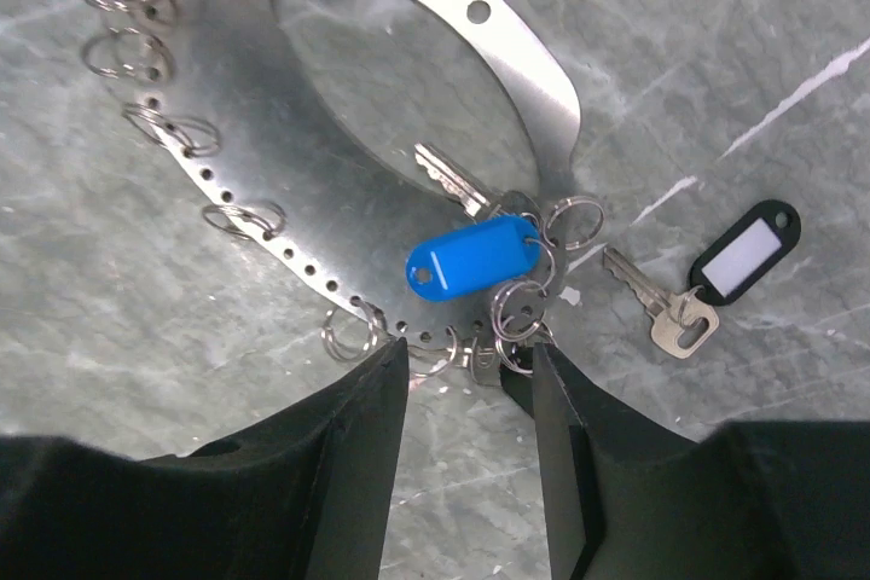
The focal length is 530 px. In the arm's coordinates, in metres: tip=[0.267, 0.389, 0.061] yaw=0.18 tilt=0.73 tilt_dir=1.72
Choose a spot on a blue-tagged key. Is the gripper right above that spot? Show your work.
Blue-tagged key: at (465, 260)
Where the gripper would land: (473, 318)
Gap right in the picture: about -0.003 m
Gap up in the picture: about 0.023 m
Picture right, in the arm's axes = (cos(yaw), sin(yaw)) = (cos(0.18), sin(0.18)) = (0.984, 0.179)
Picture up, in the arm's axes = (-sin(yaw), cos(yaw)) = (-0.179, 0.984)
Move = gap right * picture right + gap up * picture up = -0.003 * (0.984, 0.179) + 0.023 * (-0.179, 0.984) = (-0.007, 0.022) m
Target = tip + move = (0.267, 0.389) + (-0.007, 0.022) = (0.260, 0.411) m
Distance to move = sqrt((-0.007)^2 + 0.022^2) = 0.023 m
Lined up (within 0.02 m)? 0.023 >= 0.02, so no
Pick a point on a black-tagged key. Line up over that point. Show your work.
Black-tagged key: at (758, 242)
Where the gripper would land: (473, 318)
Gap right in the picture: about 0.107 m
Gap up in the picture: about 0.028 m
Picture right, in the arm's axes = (cos(yaw), sin(yaw)) = (cos(0.18), sin(0.18)) = (0.984, 0.179)
Picture up, in the arm's axes = (-sin(yaw), cos(yaw)) = (-0.179, 0.984)
Move = gap right * picture right + gap up * picture up = 0.107 * (0.984, 0.179) + 0.028 * (-0.179, 0.984) = (0.100, 0.047) m
Target = tip + move = (0.267, 0.389) + (0.100, 0.047) = (0.367, 0.436) m
Distance to move = sqrt(0.100^2 + 0.047^2) = 0.110 m
Lined up to begin with (within 0.02 m)? 0.110 >= 0.02, so no
